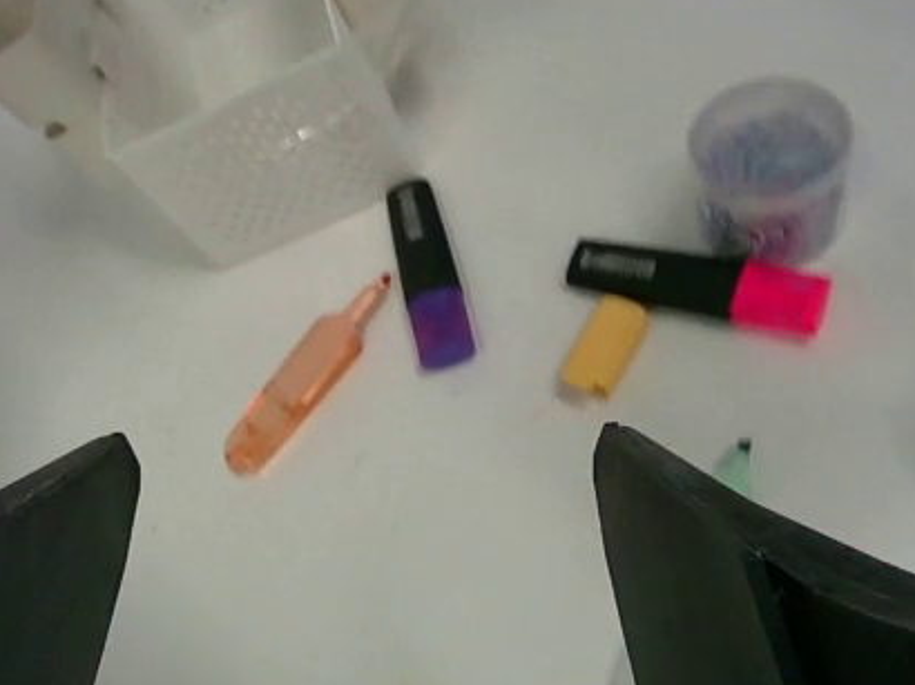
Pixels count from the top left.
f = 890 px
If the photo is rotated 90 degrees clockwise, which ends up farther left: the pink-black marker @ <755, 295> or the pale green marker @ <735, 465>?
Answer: The pale green marker
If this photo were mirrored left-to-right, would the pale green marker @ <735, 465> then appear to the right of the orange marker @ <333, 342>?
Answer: No
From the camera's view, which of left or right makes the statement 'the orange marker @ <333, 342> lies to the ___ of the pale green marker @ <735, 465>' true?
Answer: Left
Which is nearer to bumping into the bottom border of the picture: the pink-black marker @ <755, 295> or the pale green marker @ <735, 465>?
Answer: The pale green marker
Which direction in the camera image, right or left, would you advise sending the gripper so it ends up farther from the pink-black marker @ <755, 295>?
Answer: Left
